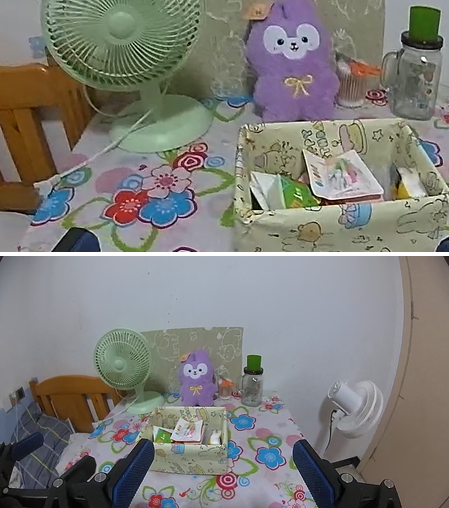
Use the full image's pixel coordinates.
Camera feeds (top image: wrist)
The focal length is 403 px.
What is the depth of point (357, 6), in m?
0.713
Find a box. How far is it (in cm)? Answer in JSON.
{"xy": [336, 226], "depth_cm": 33.1}
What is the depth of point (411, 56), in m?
0.625
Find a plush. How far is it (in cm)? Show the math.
Position in the image: (293, 69)
Endpoints: (250, 67), (334, 53)
Apparent size = √((334 − 250)² + (67 − 53)²) = 85 px
Physical size ≈ 14.2 cm
Distance = focal length × physical size / apparent size = 403 × 14.2 / 85 = 67.3 cm
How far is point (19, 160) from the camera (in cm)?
77.5
